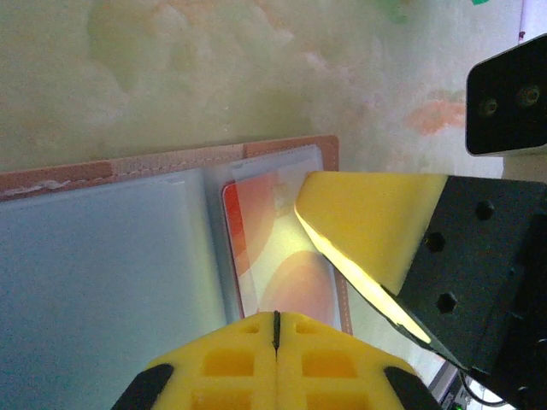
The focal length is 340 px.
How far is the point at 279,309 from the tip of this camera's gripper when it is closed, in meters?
0.035

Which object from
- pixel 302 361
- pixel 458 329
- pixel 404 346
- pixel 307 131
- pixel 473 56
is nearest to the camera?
pixel 302 361

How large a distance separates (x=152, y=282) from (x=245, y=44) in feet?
0.259

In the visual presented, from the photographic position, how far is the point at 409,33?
209 mm

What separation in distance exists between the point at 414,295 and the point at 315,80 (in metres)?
0.094

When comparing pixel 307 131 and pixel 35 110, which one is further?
pixel 307 131

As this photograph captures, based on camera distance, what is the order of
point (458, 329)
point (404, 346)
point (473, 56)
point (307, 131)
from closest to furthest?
point (458, 329), point (307, 131), point (404, 346), point (473, 56)

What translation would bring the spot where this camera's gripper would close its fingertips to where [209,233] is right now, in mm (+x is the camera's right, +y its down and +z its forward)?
(-20, -21, 5)

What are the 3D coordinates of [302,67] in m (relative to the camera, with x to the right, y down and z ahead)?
(0.012, -0.055, 0.133)

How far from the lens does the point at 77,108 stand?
7.4 centimetres

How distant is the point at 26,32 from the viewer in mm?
66

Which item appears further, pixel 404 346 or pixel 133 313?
pixel 404 346

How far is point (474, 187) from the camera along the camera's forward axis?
0.089 m

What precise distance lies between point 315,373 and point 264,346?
0.041ft

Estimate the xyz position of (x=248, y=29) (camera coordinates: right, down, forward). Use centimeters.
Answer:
(-0.8, -5.8, 11.0)

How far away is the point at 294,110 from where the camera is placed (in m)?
0.132

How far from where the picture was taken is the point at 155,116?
0.290 ft

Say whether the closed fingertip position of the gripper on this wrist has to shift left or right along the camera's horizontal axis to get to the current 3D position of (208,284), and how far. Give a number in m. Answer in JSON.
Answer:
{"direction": "left", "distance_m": 0.021}

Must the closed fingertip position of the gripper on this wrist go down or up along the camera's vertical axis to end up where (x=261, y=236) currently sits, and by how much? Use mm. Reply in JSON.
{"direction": "up", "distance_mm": 19}

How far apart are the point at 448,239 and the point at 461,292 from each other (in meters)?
0.015

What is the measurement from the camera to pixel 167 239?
88 mm

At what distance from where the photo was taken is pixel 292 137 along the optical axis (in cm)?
13.2

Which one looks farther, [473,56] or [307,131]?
[473,56]

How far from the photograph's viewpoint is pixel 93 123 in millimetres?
77

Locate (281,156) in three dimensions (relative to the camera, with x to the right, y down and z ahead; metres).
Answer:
(0.003, -0.018, 0.126)

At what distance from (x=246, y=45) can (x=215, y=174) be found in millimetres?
45
